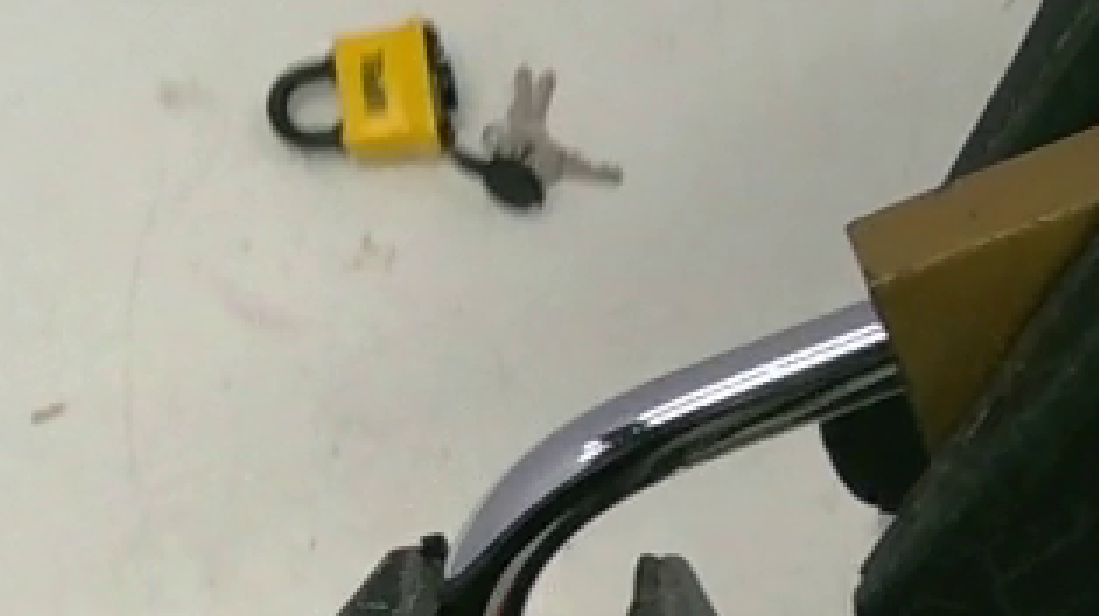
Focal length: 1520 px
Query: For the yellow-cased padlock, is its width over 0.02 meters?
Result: yes
